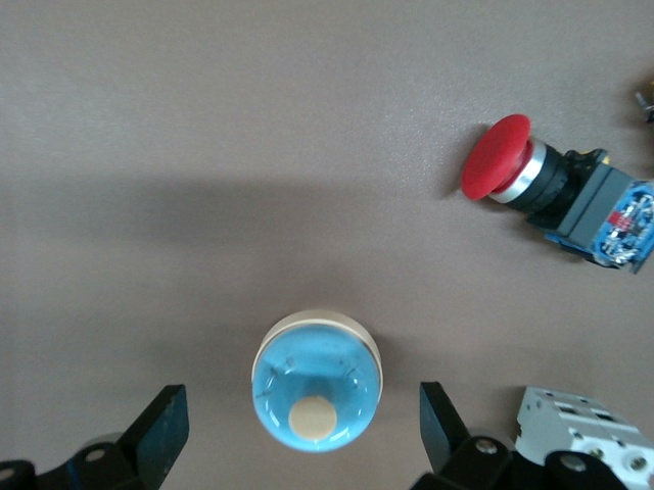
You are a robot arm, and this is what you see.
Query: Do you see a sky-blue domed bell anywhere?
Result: Yes.
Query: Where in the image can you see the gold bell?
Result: I can't answer that: there isn't a gold bell in the photo.
